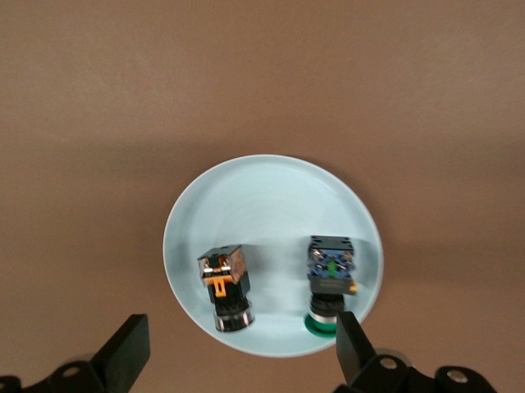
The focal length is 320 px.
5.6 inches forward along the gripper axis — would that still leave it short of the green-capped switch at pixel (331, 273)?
No.

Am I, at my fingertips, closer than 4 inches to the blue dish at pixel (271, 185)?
No.

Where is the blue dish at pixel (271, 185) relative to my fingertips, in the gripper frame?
Right: 0.6 inches / up: 2.6 inches / forward: 4.2 inches.

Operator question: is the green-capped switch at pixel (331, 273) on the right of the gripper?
Yes.

